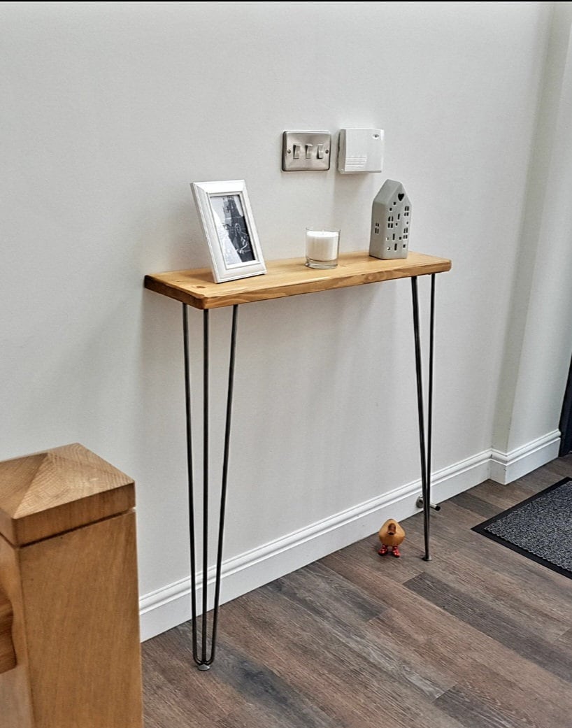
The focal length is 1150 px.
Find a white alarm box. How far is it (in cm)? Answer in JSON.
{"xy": [360, 151], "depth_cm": 250.0}
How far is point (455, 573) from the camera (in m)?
2.73
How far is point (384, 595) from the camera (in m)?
2.63
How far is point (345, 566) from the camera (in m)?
2.73
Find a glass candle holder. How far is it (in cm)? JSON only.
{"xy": [322, 247], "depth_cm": 236.2}
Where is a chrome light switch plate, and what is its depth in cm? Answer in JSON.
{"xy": [306, 151], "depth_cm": 241.0}
